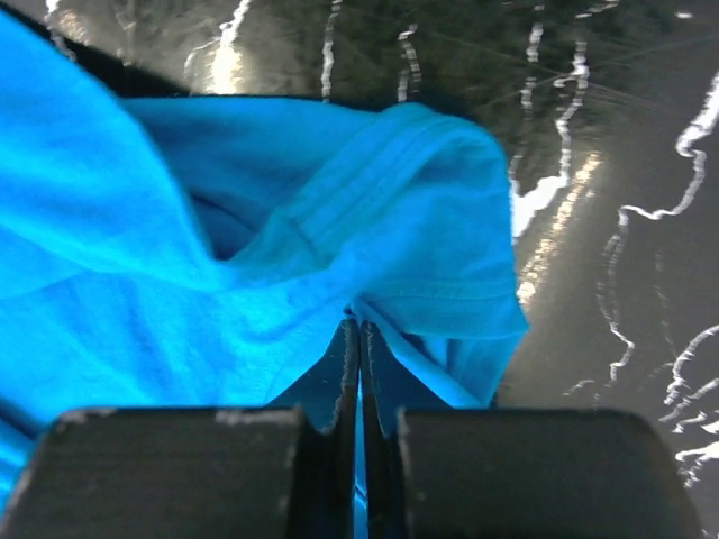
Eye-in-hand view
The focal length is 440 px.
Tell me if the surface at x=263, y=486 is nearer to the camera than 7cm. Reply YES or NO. YES
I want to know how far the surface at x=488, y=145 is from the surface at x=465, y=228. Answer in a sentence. The surface at x=488, y=145 and the surface at x=465, y=228 sit about 2.6cm from each other.
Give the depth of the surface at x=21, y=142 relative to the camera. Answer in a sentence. The surface at x=21, y=142 has a depth from the camera of 12.0cm.
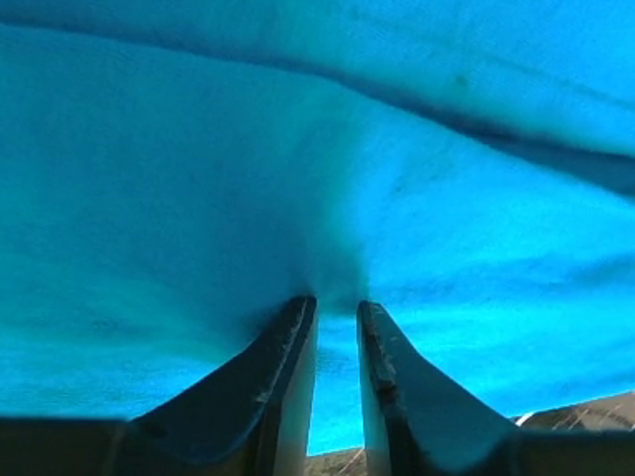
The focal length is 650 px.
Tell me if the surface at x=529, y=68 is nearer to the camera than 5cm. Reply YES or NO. NO
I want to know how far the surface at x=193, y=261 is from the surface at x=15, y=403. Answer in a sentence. The surface at x=193, y=261 and the surface at x=15, y=403 sit about 5.1cm from each other.
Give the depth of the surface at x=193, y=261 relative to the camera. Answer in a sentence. The surface at x=193, y=261 has a depth from the camera of 12.6cm.
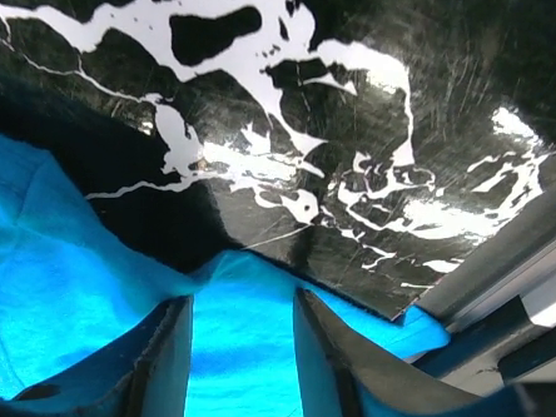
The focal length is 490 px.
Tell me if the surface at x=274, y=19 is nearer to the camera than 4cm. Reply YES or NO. NO
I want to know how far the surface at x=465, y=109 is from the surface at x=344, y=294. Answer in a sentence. The surface at x=465, y=109 and the surface at x=344, y=294 sit about 7.2cm from each other.
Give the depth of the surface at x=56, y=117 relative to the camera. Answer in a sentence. The surface at x=56, y=117 has a depth from the camera of 10.3cm.
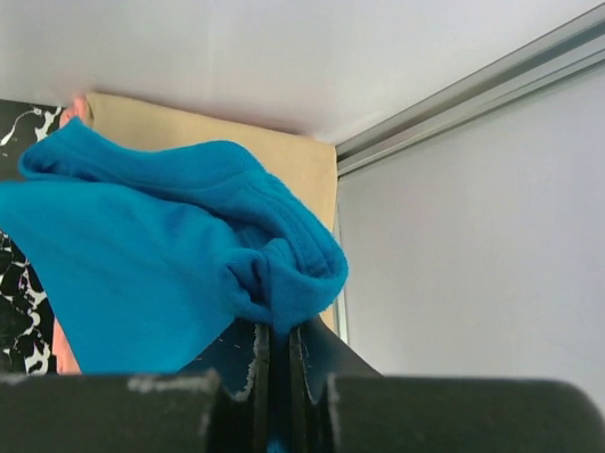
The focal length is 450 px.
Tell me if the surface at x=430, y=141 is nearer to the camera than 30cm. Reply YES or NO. NO
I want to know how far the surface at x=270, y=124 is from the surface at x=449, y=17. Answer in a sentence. The surface at x=270, y=124 and the surface at x=449, y=17 sit about 19.3cm from each other.
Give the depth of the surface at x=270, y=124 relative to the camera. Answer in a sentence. The surface at x=270, y=124 has a depth from the camera of 42.9cm.
